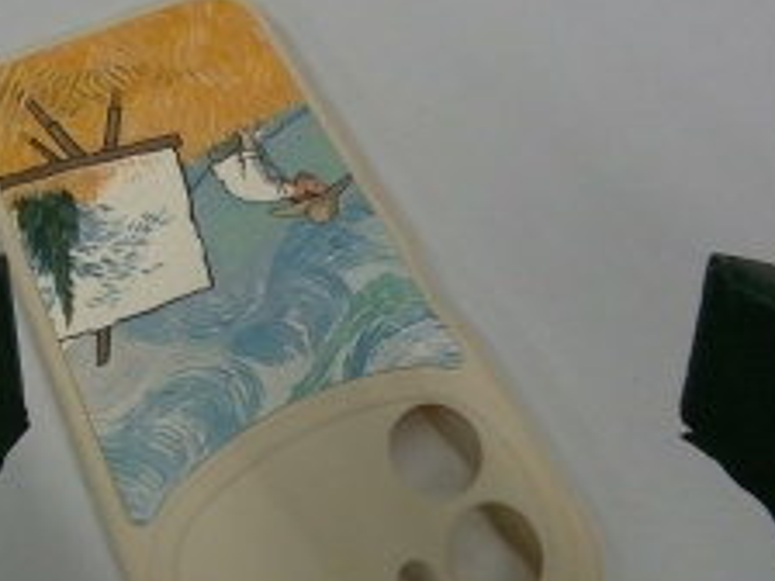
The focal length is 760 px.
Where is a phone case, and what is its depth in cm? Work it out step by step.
Location: (264, 344)
Edges: (72, 441), (437, 292)
Apparent size = √((437 - 72)² + (441 - 292)²) = 394 px
Actual size ≈ 8.0 cm
Depth = focal length × actual size / apparent size = 760 × 8.0 / 394 = 15.4 cm
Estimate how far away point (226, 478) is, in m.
0.140
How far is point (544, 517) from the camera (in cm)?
14.2
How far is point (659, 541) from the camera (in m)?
0.150
